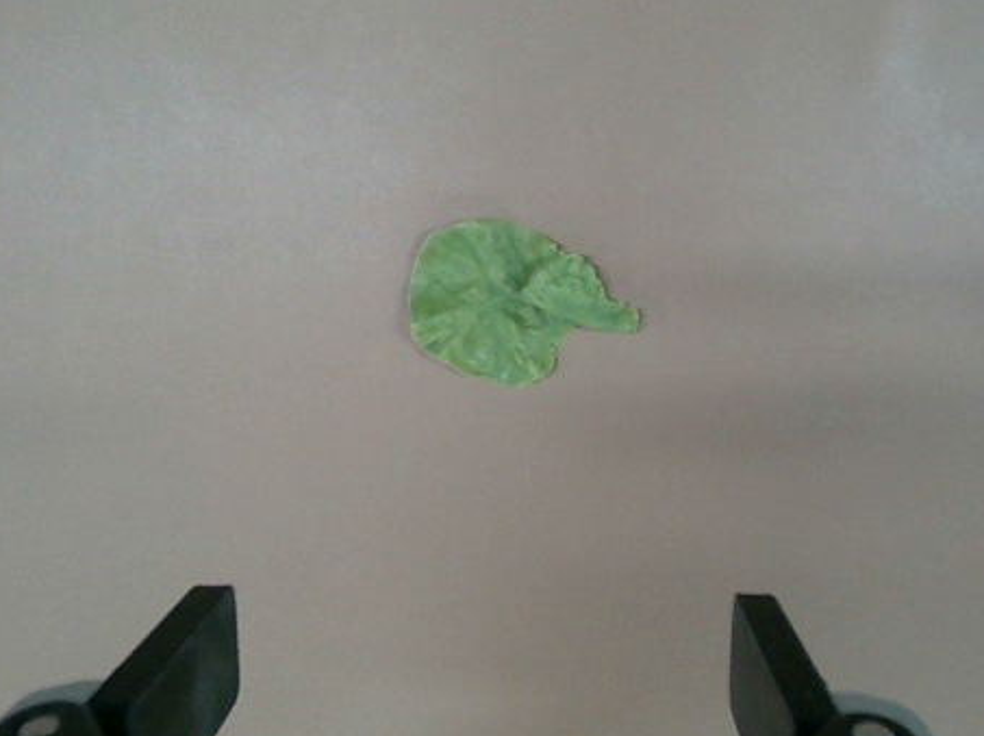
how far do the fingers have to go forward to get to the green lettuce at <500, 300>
39.3 cm
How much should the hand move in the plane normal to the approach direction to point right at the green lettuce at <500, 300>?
1.5 cm left, 3.9 cm up
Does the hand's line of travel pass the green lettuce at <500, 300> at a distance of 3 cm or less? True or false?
false
